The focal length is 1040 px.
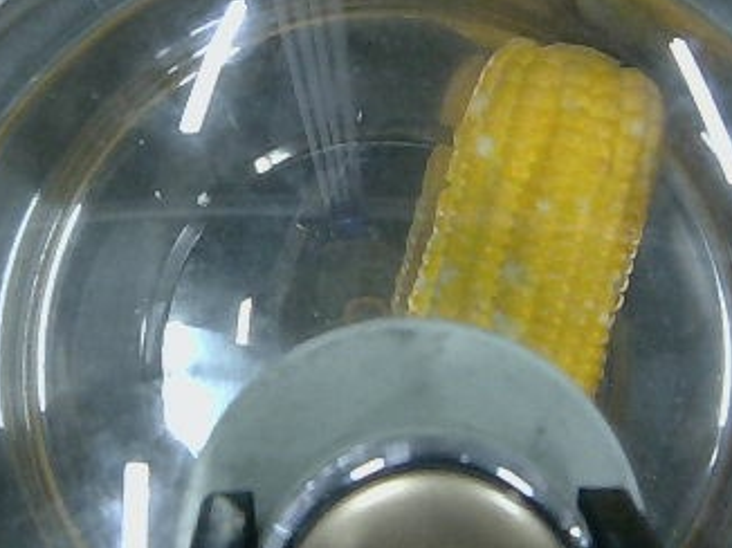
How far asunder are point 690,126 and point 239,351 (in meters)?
0.14

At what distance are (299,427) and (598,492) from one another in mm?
45

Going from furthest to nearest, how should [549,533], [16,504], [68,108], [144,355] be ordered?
[144,355] > [16,504] > [68,108] > [549,533]

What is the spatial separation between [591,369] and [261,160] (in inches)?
4.05

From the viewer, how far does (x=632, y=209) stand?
24.1 cm

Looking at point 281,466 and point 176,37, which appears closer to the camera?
point 281,466

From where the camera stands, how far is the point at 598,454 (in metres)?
0.17

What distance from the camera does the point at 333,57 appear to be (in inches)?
10.37

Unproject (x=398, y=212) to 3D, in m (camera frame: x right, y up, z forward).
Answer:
(0.009, 0.018, 0.296)

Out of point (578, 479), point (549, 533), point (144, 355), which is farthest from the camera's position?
point (144, 355)

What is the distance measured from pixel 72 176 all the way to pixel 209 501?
11.8cm

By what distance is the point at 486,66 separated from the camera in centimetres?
25.4

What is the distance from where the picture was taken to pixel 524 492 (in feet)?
0.47

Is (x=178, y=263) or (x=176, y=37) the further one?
(x=178, y=263)

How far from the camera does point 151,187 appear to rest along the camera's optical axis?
27.4 centimetres

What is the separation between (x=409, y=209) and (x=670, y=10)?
0.341 feet

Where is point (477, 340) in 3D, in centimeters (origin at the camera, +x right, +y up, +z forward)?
(1.7, -1.0, 16.5)

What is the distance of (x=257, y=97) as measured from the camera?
0.27 metres

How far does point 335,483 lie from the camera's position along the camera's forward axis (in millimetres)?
143

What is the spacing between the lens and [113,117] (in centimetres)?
24.2

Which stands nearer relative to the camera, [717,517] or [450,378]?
[450,378]

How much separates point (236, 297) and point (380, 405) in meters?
0.14

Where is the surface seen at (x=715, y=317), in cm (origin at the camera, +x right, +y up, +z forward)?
(8.2, -1.0, 25.1)
